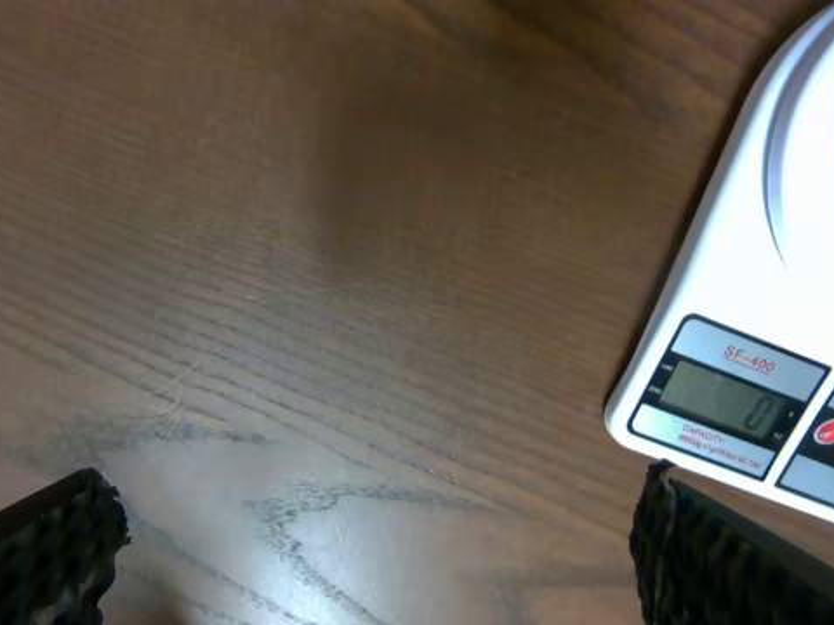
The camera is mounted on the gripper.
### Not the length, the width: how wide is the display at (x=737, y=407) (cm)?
1.9

